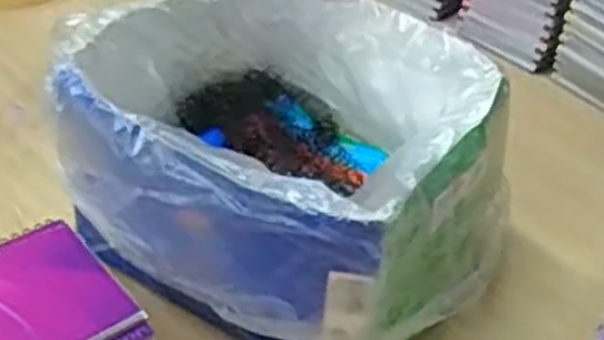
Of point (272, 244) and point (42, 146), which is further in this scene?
point (42, 146)

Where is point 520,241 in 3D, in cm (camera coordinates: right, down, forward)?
(14.8, 4.8, 59.7)

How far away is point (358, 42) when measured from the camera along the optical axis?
1.947 feet

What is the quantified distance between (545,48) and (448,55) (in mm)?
249

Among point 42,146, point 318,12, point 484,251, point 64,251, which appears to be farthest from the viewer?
point 42,146

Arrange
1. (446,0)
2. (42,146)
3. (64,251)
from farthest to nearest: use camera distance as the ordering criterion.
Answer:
(446,0)
(42,146)
(64,251)

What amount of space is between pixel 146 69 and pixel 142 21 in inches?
1.39

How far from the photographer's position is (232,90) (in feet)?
2.097

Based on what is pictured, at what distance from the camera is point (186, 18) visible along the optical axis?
1.907 ft

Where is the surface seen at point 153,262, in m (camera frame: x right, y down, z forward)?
(-0.079, 0.049, 0.485)

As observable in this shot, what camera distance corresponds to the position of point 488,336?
1.800ft

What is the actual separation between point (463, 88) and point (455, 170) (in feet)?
0.310

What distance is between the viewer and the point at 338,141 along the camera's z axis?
622 mm

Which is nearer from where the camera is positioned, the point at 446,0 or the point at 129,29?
the point at 129,29

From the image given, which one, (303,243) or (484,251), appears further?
(484,251)

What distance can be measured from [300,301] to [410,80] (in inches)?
7.57

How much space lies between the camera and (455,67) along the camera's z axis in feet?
1.800

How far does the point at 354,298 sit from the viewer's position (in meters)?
0.450

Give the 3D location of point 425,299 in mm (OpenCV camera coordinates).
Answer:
(68, 71, 488)

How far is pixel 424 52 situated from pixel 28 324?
28.4 centimetres

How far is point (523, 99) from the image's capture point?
28.47 inches

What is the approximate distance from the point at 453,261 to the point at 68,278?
0.206m

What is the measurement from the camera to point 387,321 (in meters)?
0.464
